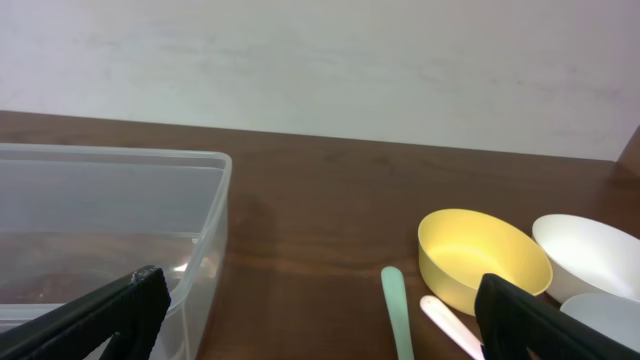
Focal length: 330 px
Which side should I shove the yellow cup from, right or left, so it slides out of the frame across the closer side edge?
Answer:
left
Would a small move of the gripper to the camera's right take it farther from the yellow cup?
Answer:
no
